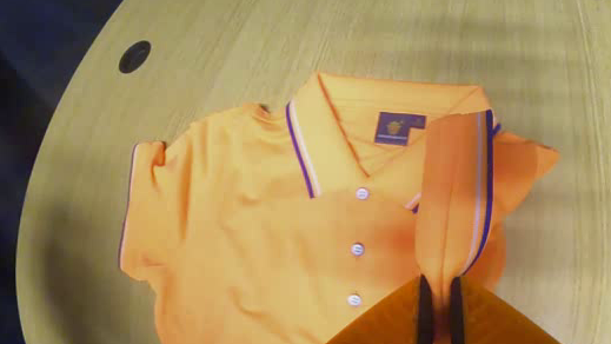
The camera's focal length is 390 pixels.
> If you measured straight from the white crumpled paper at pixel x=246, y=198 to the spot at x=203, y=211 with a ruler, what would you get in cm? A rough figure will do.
I can't spot any white crumpled paper.
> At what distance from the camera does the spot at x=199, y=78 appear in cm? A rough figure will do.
Its depth is about 40 cm.
